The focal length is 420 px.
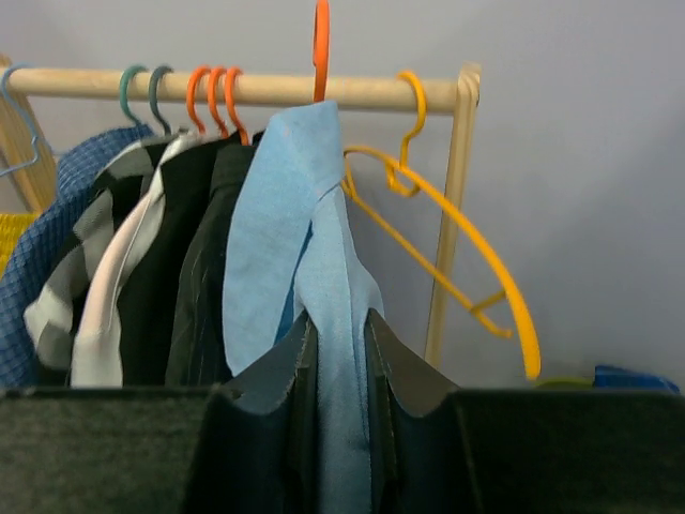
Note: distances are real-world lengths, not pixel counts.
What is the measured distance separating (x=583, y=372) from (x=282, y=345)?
0.71m

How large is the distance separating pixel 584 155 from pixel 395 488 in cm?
54.1

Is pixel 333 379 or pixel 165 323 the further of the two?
pixel 165 323

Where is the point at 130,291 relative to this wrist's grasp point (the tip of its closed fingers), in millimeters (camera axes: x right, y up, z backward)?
(-162, -3, -166)

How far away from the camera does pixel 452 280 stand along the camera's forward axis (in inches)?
25.59

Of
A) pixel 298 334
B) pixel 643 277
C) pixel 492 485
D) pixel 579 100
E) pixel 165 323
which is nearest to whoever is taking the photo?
pixel 492 485

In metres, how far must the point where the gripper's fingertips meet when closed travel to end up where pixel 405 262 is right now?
0.52

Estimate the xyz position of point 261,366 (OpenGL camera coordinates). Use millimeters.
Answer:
(-19, -23, -92)

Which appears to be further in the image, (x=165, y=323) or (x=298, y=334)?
(x=165, y=323)

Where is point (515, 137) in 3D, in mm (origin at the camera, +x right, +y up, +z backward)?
(207, 152, -512)

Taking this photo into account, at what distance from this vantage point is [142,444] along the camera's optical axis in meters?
0.03

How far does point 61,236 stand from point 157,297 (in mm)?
124

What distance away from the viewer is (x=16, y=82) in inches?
17.83

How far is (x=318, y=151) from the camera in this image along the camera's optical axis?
149 mm

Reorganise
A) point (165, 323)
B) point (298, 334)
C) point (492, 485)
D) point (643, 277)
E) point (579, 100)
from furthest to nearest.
point (643, 277)
point (579, 100)
point (165, 323)
point (298, 334)
point (492, 485)

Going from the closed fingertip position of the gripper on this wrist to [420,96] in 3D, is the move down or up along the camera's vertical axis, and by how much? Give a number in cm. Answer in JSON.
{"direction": "up", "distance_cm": 15.9}

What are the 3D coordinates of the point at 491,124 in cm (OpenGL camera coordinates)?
(17.8, 16.8, -51.2)

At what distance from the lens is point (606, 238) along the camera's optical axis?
541 mm

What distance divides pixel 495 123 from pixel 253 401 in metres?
0.52

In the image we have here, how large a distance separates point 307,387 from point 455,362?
0.71 m

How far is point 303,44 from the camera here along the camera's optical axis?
0.52 m

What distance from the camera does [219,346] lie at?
319 mm

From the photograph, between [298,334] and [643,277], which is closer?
[298,334]

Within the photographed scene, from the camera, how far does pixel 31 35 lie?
610 millimetres

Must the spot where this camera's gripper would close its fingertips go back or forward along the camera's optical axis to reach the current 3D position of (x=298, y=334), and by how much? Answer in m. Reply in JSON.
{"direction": "back", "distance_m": 0.036}

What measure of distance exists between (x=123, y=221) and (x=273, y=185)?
0.26 metres

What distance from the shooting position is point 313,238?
0.452 feet
